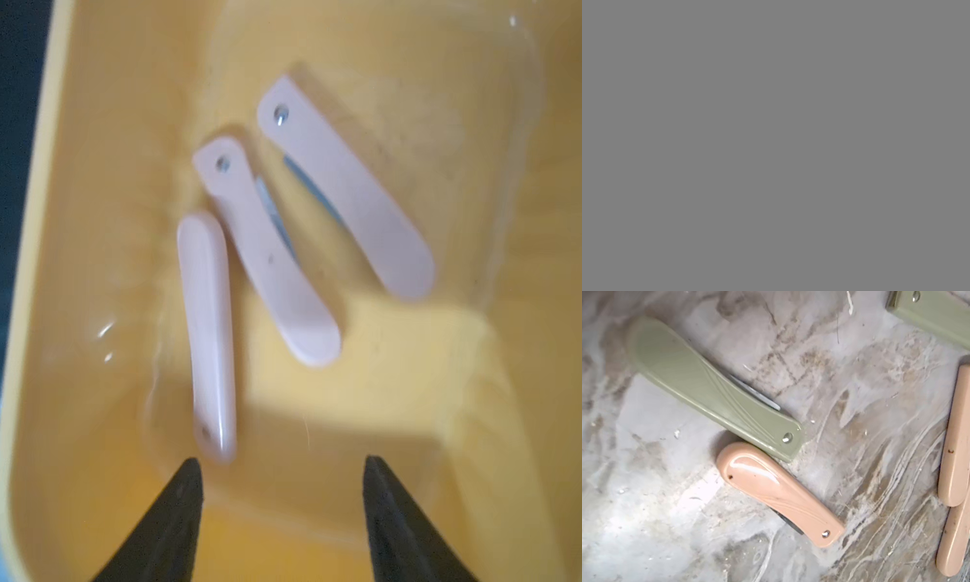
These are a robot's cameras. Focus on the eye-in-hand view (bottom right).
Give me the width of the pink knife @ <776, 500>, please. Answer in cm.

~2.0cm

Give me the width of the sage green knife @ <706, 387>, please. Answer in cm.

~2.0cm

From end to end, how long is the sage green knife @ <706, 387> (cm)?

~9.8cm

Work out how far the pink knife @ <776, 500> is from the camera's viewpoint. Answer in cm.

~17.9cm

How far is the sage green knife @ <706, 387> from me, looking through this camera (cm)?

~14.6cm

